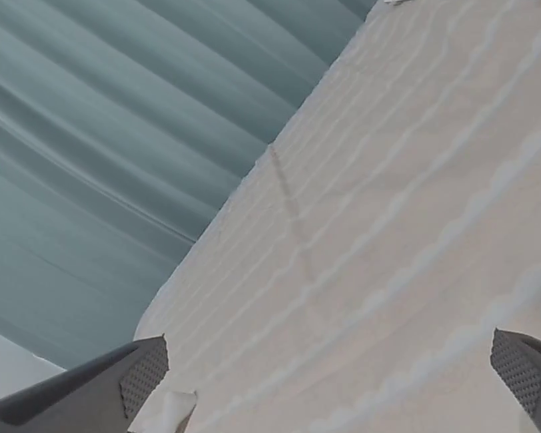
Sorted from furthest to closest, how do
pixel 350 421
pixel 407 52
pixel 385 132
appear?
pixel 407 52
pixel 385 132
pixel 350 421

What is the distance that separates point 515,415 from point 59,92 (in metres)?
1.558

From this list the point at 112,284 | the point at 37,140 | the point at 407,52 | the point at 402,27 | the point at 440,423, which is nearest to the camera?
the point at 440,423

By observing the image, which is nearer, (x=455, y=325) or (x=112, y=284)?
(x=455, y=325)

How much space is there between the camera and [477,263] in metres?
0.204

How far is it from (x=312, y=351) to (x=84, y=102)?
1.318 metres

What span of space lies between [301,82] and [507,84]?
1.005 meters

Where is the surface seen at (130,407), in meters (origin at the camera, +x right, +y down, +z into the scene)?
(-0.036, 0.048, 0.081)

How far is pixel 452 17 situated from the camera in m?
0.362

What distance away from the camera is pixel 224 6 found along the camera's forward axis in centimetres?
104.5

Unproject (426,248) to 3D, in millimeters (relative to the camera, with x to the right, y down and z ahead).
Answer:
(121, 27, 255)

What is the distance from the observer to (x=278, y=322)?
1.358 ft

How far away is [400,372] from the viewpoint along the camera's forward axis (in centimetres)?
22.0

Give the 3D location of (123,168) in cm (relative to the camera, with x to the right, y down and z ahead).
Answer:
(-60.9, -18.4, 137.9)

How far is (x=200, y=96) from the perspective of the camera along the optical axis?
1211 millimetres

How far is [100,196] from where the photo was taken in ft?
4.762

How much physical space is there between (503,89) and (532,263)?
6.53 inches

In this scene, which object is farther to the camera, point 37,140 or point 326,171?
point 37,140

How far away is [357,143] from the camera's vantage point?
462 mm

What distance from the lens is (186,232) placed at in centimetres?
151.3

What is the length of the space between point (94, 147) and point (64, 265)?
0.707 meters

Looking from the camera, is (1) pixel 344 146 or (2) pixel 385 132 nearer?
(2) pixel 385 132

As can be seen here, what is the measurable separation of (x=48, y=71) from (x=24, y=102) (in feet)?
0.629
